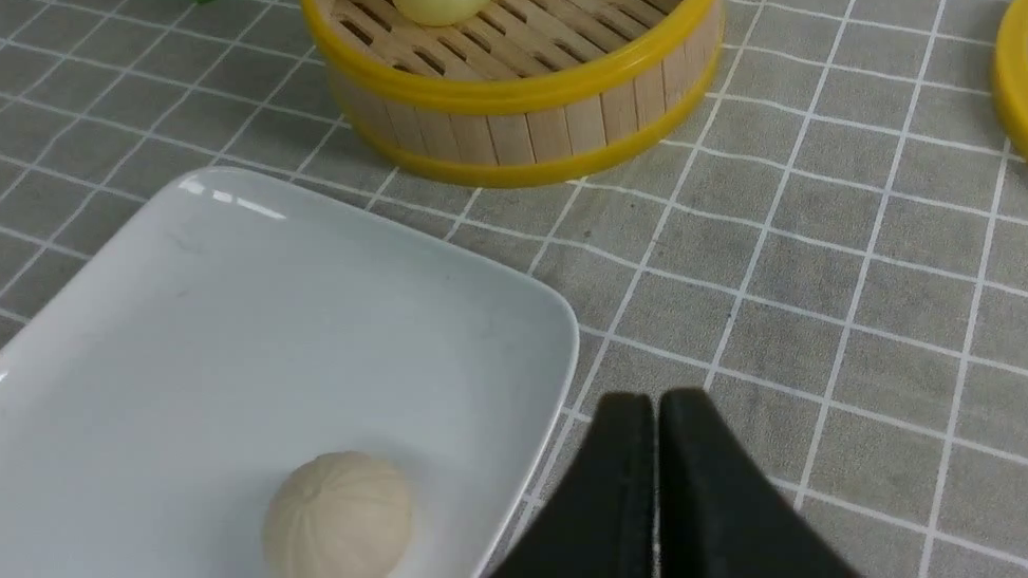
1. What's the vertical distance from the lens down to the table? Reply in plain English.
The camera is at 35.5 centimeters.
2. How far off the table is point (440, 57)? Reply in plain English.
It's 3.0 centimeters up.
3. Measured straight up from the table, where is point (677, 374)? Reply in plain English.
It's 0.0 centimeters up.
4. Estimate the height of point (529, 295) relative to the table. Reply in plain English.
It's 2.2 centimeters up.
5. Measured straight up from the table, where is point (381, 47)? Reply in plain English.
It's 3.4 centimeters up.
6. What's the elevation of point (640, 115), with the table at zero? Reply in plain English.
It's 2.4 centimeters up.
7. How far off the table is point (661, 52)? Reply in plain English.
Its height is 5.6 centimeters.
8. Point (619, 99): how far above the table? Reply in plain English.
Its height is 4.1 centimeters.
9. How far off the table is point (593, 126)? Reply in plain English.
Its height is 3.2 centimeters.
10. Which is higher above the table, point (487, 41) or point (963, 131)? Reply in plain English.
It's point (487, 41).
